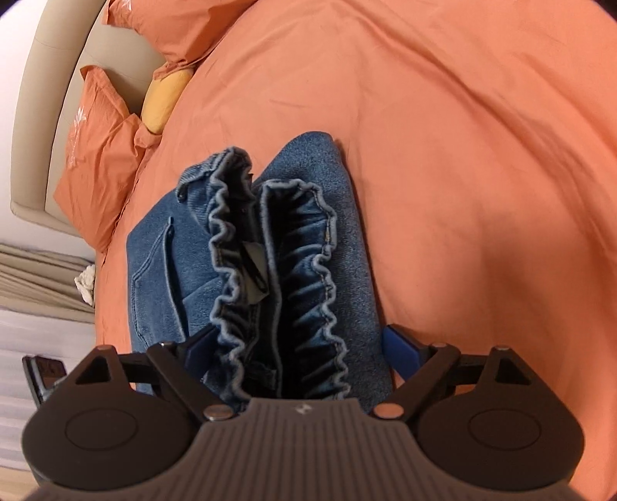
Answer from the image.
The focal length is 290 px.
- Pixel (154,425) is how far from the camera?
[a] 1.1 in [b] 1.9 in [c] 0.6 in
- b
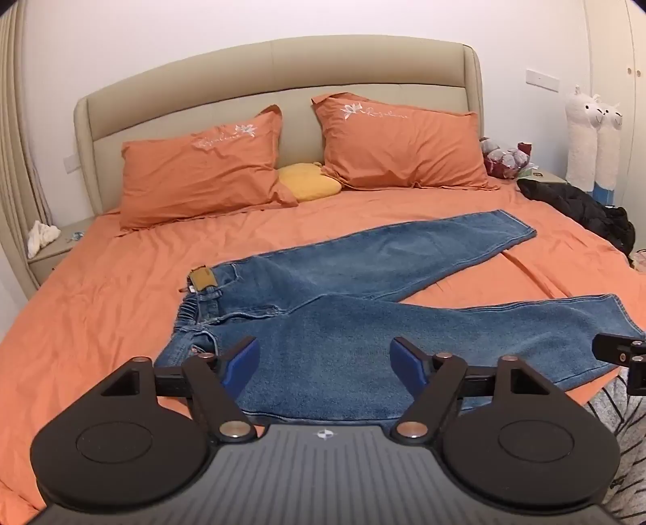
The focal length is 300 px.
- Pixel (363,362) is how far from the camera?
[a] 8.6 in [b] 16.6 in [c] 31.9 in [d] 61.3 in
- b
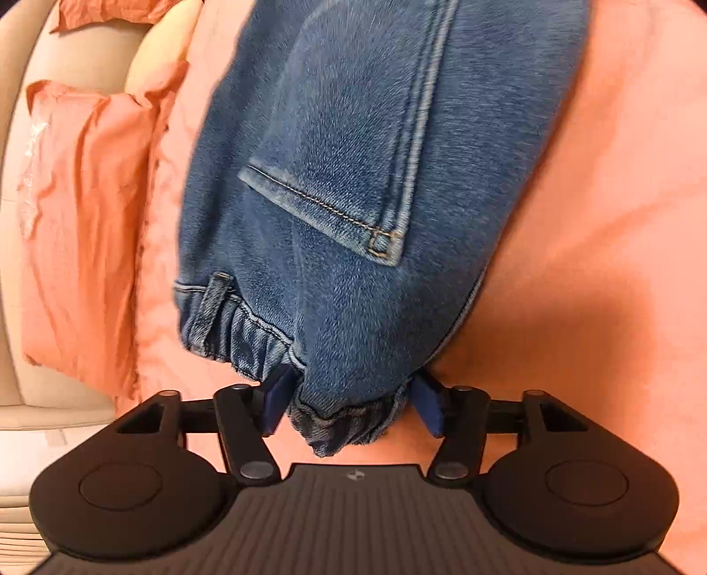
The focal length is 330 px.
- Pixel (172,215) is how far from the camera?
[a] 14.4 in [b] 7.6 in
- a
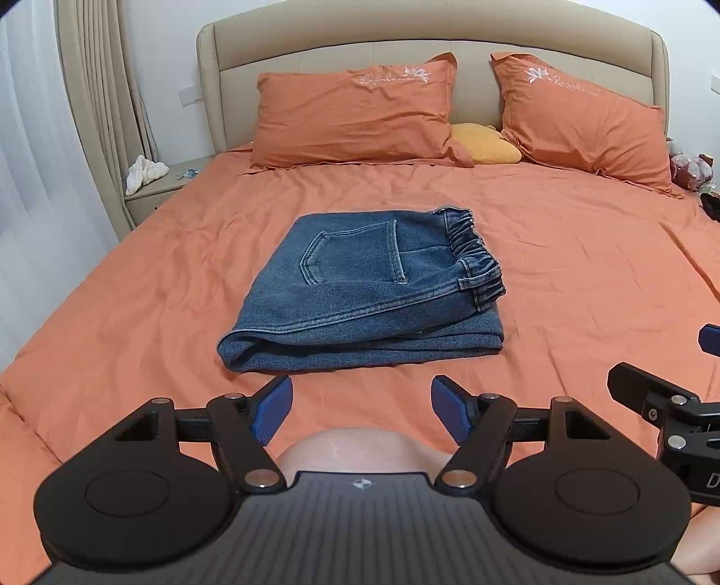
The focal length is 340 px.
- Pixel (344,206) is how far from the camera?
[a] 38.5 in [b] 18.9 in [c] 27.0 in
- c
